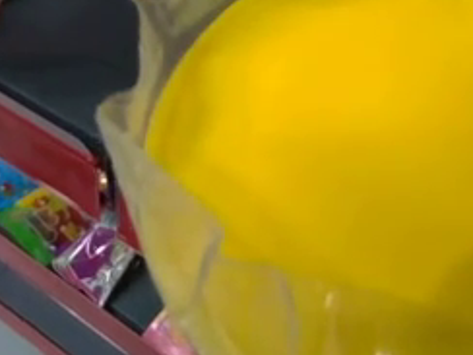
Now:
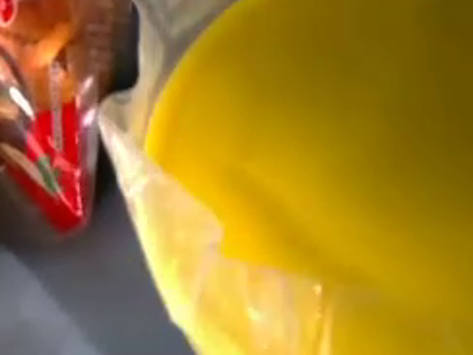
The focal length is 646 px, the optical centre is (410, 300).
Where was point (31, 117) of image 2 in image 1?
out of view
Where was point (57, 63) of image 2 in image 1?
out of view
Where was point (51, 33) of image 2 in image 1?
out of view
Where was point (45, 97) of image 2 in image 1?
out of view
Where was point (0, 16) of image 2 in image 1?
out of view
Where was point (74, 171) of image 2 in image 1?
out of view
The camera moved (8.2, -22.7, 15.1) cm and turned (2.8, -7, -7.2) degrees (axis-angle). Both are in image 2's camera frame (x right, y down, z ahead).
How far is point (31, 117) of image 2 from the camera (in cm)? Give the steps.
In image 1: out of view, so can't triangulate
Estimated depth: about 31.9 cm
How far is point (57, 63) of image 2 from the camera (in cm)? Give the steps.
In image 1: out of view, so can't triangulate
Estimated depth: about 30.9 cm
